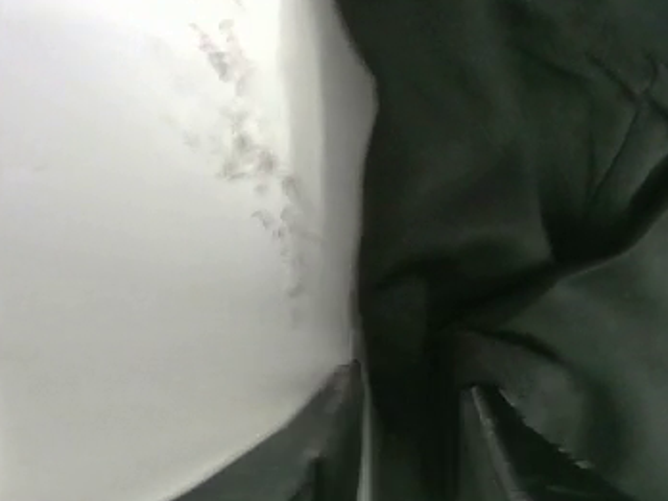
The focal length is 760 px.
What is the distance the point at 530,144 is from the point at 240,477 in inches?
3.79

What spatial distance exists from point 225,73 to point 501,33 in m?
0.059

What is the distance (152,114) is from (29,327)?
39 millimetres

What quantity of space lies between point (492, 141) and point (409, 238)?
0.084ft

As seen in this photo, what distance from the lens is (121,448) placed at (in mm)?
132

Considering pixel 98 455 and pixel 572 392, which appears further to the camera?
pixel 572 392

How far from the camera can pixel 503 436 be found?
0.101m

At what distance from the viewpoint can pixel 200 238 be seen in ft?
0.432

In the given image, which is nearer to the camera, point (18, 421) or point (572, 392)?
point (18, 421)

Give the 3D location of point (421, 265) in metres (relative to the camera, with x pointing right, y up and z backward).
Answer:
(0.017, -0.003, -0.147)

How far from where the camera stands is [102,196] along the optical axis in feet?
0.406

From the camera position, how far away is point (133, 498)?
0.441 feet

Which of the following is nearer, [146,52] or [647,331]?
[146,52]

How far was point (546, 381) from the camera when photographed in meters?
0.166

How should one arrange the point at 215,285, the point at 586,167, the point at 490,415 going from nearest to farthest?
the point at 490,415 → the point at 215,285 → the point at 586,167

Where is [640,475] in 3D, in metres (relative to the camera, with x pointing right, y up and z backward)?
(0.080, -0.059, -0.186)

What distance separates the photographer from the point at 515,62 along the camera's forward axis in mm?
156

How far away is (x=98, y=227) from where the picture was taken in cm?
12.4

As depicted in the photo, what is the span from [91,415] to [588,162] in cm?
11.6

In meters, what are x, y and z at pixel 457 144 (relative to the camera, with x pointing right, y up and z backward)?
(0.024, 0.020, -0.144)

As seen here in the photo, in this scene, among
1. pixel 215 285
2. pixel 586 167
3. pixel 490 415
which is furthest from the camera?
pixel 586 167

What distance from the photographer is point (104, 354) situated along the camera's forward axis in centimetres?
12.8

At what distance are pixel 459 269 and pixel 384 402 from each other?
0.102 feet
